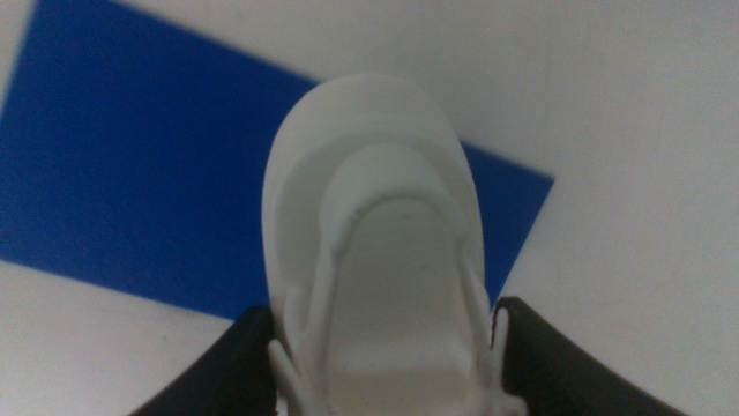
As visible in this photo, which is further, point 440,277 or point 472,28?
point 472,28

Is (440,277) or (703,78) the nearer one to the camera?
(440,277)

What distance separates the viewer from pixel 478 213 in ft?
0.653

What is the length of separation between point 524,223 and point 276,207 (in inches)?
4.05

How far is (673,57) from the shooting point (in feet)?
0.643

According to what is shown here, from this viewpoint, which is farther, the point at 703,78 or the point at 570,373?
the point at 703,78

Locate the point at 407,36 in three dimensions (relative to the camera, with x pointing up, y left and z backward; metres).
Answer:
(0.062, -0.011, -0.186)

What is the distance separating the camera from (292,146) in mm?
169

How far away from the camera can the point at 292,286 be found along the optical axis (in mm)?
135

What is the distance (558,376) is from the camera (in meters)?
0.084

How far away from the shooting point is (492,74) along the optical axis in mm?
191

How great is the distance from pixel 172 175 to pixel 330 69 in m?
0.065

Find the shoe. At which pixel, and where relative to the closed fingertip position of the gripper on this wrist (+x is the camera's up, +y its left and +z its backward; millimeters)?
[375, 231], offset (24, 4, 8)

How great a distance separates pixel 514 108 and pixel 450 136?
0.026 metres

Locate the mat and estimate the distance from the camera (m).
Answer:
[137, 173], 0.171 m

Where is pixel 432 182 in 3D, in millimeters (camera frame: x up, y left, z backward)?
(10, -20, -187)

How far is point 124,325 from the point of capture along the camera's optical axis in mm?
184

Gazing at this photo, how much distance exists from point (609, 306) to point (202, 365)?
0.600 ft

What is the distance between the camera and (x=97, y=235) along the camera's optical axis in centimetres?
17.4
